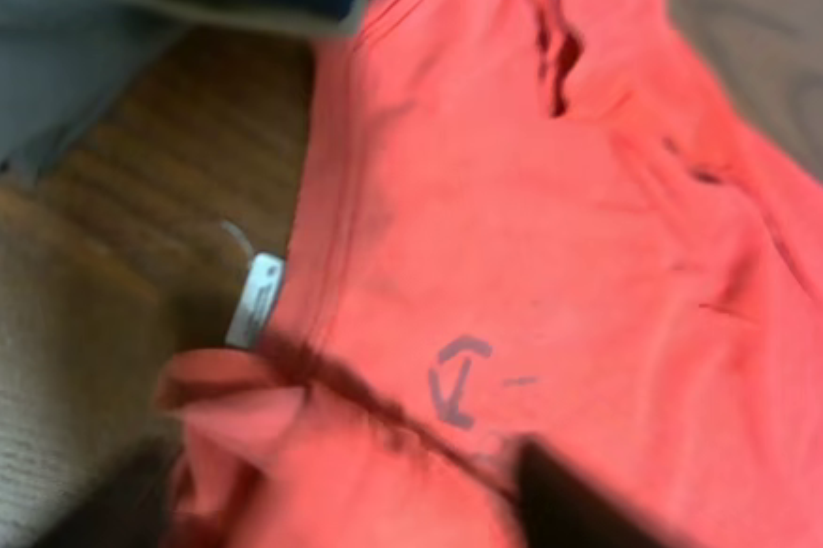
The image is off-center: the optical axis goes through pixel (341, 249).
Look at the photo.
Camera-frame coordinates of the white tag (x right, y down, z forward), in inches? (-1.1, 0.4, 8.3)
